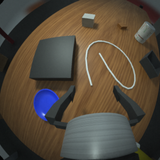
### How far in front of the tool tip does the box at x=54, y=59 sit along the approach axis, ignoring sideways offset? Roughly is fine. Use a full sentence.
The approach-axis offset between the TCP and the box at x=54, y=59 is 7 centimeters.

### Alignment to the bin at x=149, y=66, two components please: lateral and vertical. Roughly is fine. Use a full sentence.
In the plane perpendicular to the gripper's axis, the tool must move to align with the bin by 24 centimeters right and 4 centimeters up.

### How far must the end effector move forward until its tips are level with the block at x=121, y=26? Roughly is fine. Use a full sentence.
In the gripper's forward direction, the gap from the tips to the block at x=121, y=26 measures 25 centimeters.

### Fingertips to the cube at x=88, y=20: how far? Roughly is fine. Use a full sentence.
The gap between the jaw tips and the cube at x=88, y=20 is about 30 centimeters.

